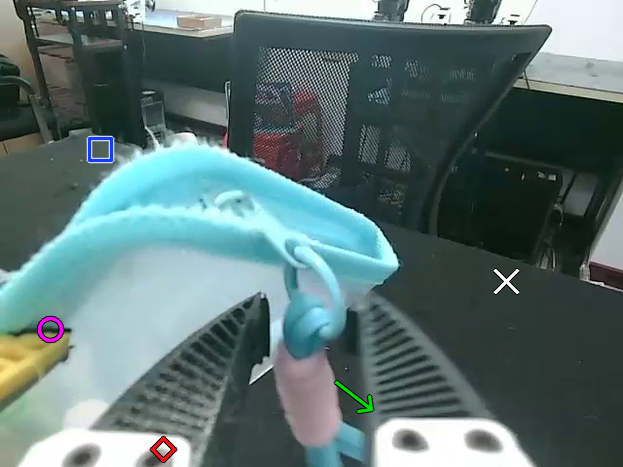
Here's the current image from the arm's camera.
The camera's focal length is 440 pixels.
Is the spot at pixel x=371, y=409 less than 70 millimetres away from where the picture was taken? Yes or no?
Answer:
No.
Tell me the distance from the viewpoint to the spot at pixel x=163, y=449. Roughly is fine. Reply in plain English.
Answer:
Looks like 74 millimetres.
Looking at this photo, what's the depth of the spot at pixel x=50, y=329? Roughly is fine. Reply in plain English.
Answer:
Somewhere near 126 millimetres.
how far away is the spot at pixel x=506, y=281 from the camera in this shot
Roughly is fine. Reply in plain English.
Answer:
388 millimetres from the camera.
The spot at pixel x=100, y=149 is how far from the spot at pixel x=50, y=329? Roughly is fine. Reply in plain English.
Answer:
Approximately 525 millimetres.
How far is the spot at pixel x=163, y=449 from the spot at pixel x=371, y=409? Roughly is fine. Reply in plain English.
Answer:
About 39 millimetres, straight-line.
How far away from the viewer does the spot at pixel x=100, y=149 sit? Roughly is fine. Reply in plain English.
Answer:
592 millimetres or so.
